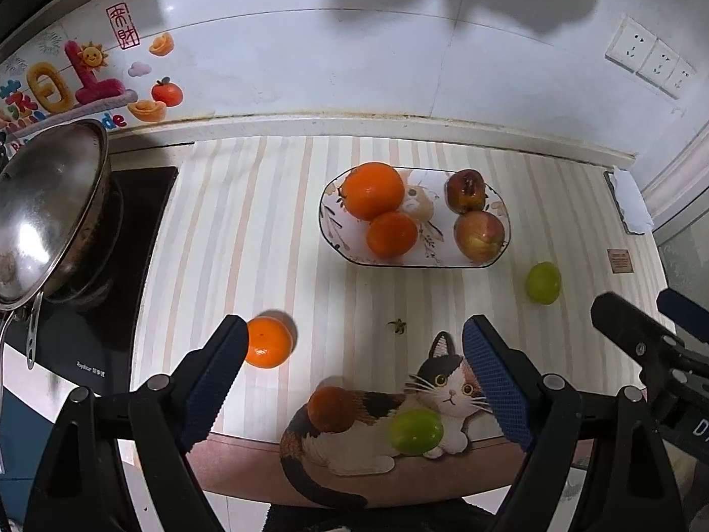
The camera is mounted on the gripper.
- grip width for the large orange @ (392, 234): 65mm
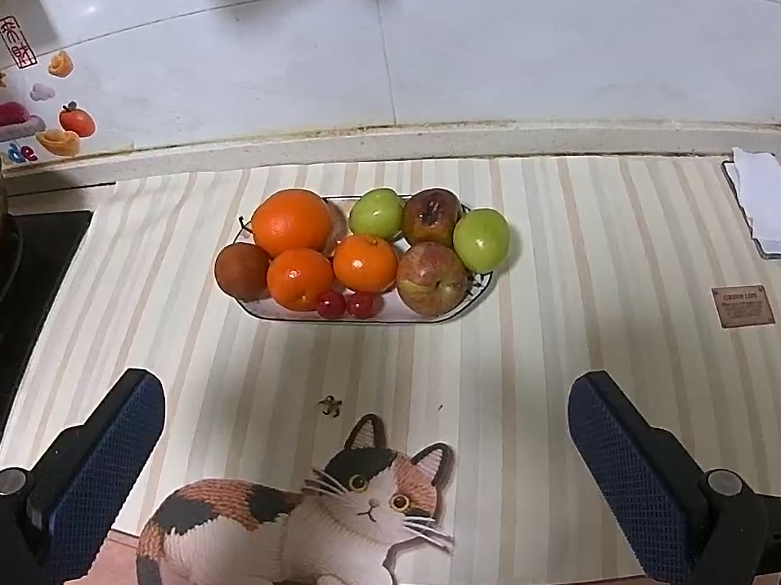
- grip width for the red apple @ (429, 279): 66mm
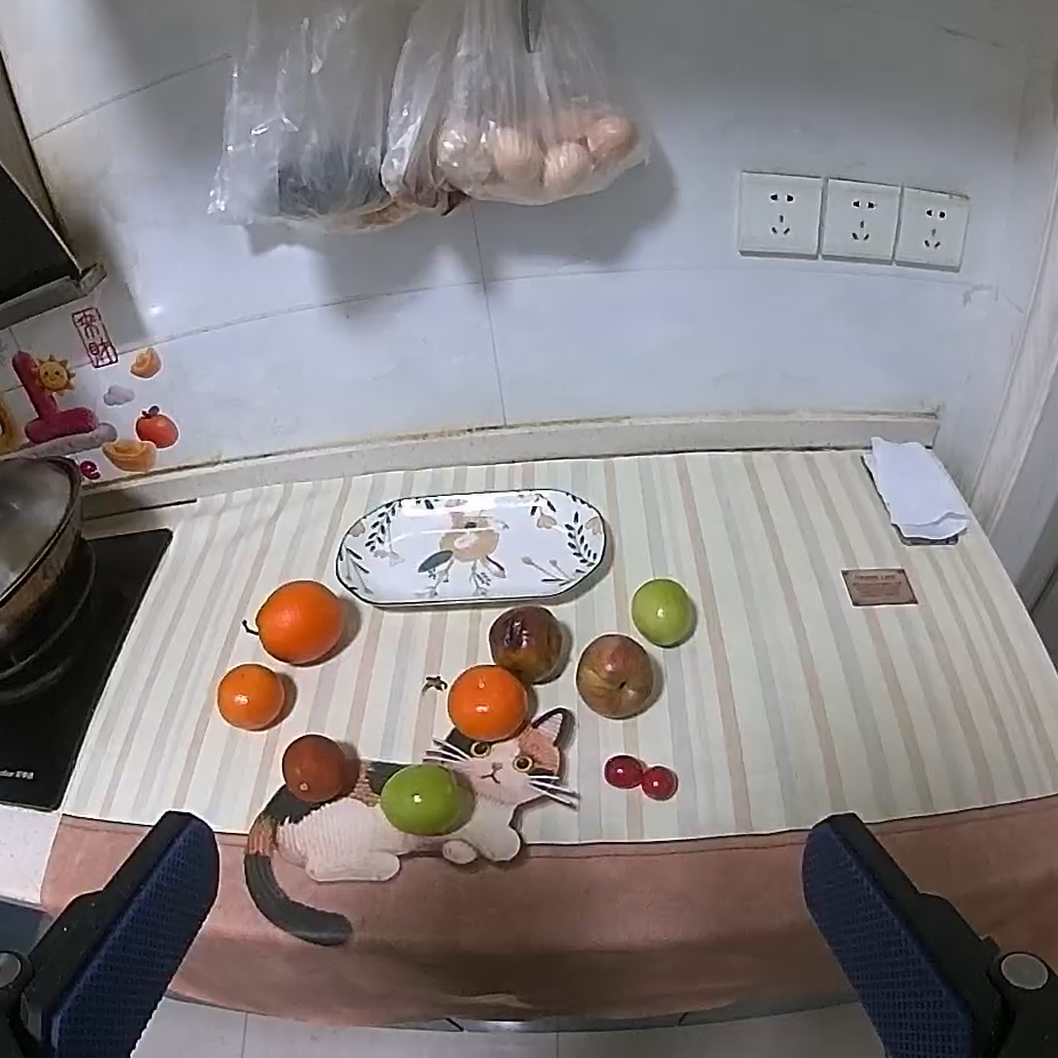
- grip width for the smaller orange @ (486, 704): 66mm
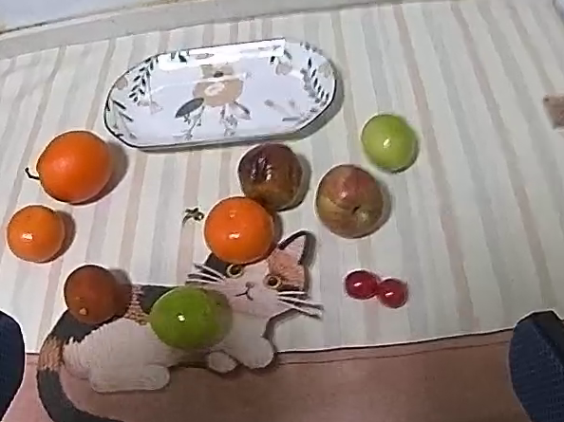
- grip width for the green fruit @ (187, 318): 70mm
